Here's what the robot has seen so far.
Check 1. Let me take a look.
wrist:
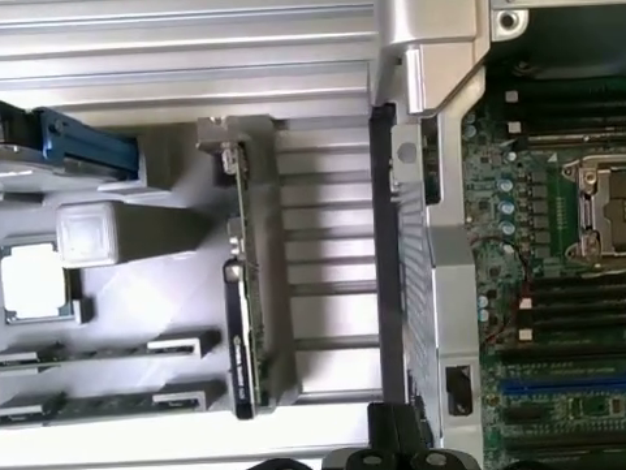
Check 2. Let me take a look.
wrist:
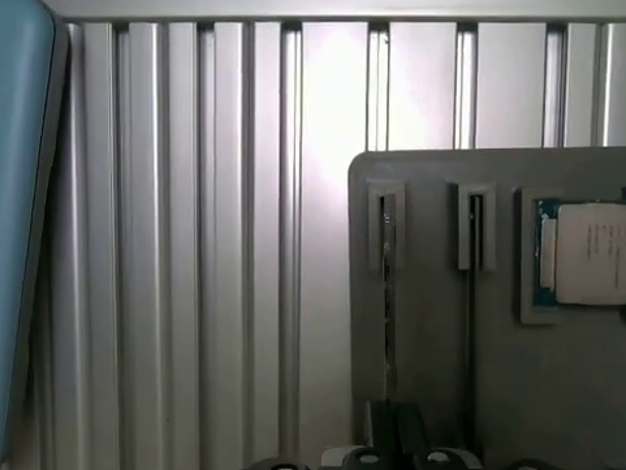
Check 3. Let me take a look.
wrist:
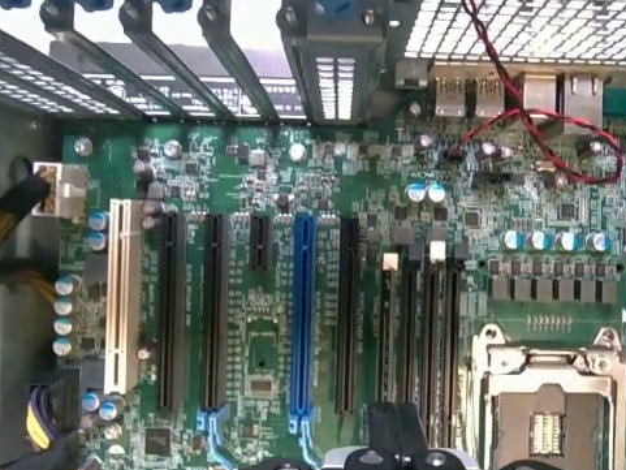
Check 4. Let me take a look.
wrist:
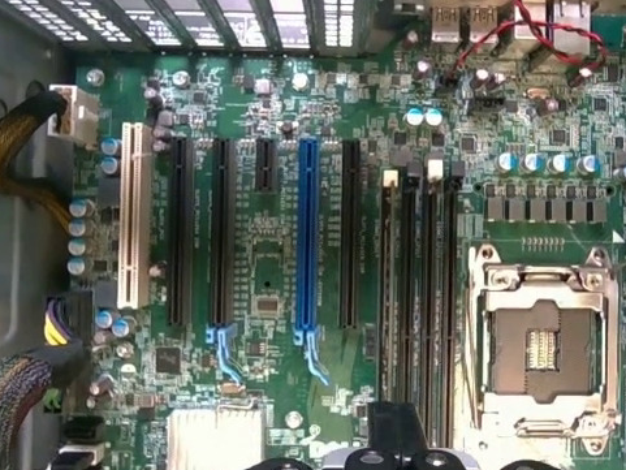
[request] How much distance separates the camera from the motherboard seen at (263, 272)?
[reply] About 25.4 centimeters
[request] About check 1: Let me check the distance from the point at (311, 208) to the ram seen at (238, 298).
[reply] About 10.2 centimeters
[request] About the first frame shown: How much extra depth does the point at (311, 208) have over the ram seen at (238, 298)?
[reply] About 7.5 centimeters
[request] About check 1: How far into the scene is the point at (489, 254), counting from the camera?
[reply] About 34.3 centimeters
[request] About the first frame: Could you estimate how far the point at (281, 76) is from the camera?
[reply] About 37.2 centimeters
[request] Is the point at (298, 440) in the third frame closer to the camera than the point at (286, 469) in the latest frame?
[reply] No
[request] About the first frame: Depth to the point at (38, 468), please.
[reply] About 39.1 centimeters
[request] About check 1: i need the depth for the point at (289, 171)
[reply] About 37.3 centimeters
